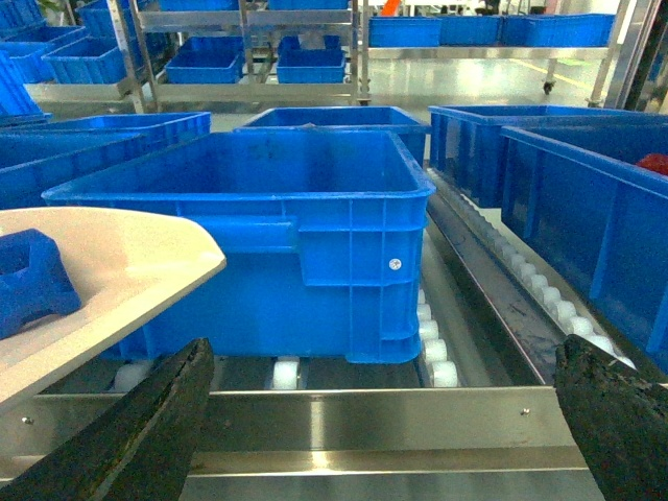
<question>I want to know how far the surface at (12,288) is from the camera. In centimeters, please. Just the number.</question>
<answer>23.3</answer>
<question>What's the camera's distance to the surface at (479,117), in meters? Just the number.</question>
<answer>0.783</answer>
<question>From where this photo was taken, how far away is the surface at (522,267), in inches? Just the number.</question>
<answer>22.9</answer>
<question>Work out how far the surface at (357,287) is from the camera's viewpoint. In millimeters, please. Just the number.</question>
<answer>353</answer>
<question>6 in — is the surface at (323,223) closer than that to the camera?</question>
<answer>no</answer>
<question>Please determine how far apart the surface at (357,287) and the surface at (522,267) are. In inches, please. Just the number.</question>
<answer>13.1</answer>
